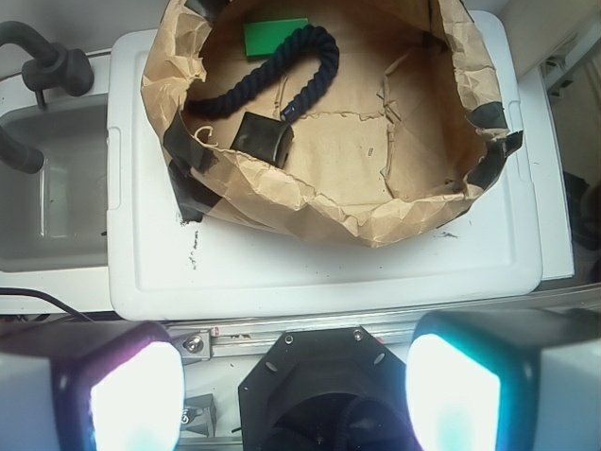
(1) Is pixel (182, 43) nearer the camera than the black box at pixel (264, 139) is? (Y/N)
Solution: Y
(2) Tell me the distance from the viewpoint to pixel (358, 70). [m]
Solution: Roughly 0.305 m.
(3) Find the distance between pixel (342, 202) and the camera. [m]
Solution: That's 0.293 m.
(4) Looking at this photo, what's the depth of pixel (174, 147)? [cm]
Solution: Its depth is about 18.1 cm.
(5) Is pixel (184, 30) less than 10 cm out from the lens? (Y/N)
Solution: N
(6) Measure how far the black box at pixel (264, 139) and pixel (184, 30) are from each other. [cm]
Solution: Estimated: 10.0 cm.
